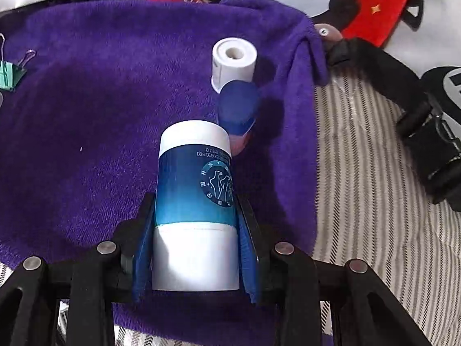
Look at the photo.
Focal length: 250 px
Q: Wider than 2in? I mean the blue-and-white tube seen at x=195, y=233. Write 1 for yes and 0 for no.
A: 0
Q: Calculate the distance from the blue-and-white tube seen at x=195, y=233 to the small white roll seen at x=234, y=54.
A: 5in.
